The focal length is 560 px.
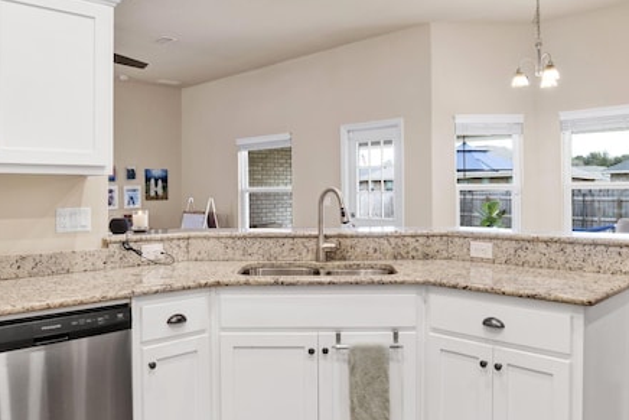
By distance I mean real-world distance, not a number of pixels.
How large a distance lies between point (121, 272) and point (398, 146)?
353cm

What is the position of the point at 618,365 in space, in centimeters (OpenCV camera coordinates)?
(121, 62, 229)

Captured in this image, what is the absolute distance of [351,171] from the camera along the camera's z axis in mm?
6031

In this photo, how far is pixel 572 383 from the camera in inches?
79.2

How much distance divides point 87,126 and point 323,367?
56.3 inches

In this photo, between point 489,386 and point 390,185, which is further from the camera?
point 390,185

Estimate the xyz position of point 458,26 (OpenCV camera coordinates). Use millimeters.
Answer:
(1359, -1736, 5274)

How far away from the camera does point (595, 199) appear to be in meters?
5.20

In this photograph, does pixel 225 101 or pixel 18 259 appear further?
pixel 225 101

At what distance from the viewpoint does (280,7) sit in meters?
4.74

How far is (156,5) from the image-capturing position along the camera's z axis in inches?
182

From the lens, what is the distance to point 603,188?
16.9ft

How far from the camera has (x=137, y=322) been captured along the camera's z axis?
2.19m

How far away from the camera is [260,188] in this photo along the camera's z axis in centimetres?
726

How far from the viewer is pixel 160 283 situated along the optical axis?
7.50 ft

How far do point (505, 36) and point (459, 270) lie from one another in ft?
11.7

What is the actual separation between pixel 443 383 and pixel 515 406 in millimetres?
306

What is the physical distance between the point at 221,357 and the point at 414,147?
350cm

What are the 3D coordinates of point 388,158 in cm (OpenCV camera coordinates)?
(76, -53, 570)

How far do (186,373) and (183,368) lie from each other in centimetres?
2

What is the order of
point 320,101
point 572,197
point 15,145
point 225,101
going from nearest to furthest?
point 15,145 < point 572,197 < point 320,101 < point 225,101

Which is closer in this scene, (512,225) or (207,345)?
(207,345)

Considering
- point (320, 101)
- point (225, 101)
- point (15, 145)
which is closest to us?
point (15, 145)
